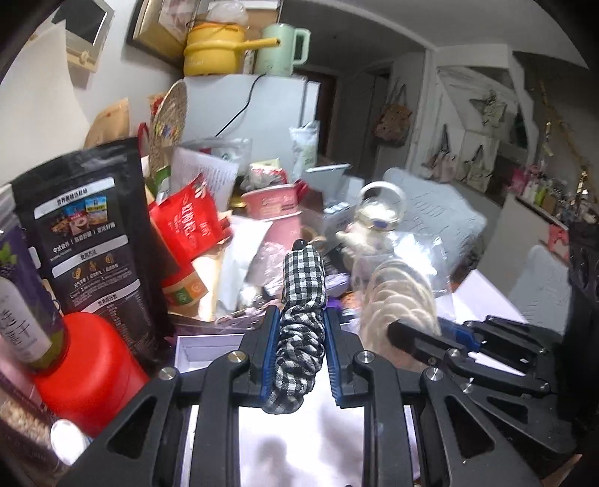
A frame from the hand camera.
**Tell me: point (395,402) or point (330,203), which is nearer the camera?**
In this photo, of point (395,402) and point (330,203), the one closer to the camera is point (395,402).

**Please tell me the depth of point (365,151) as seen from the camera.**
From the lens, point (365,151) is about 274.8 cm away.

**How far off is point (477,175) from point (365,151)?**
The straight-line distance between point (365,151) and point (477,175) is 149.8 cm.

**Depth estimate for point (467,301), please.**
The depth of point (467,301) is 31.7 cm.

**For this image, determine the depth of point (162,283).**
From where the picture was taken, point (162,283) is about 22.0 cm away.

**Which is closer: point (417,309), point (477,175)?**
Between point (417,309) and point (477,175), the one more in the foreground is point (417,309).

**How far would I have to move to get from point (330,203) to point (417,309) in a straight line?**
Going straight from point (330,203) to point (417,309) covers 47.3 cm.

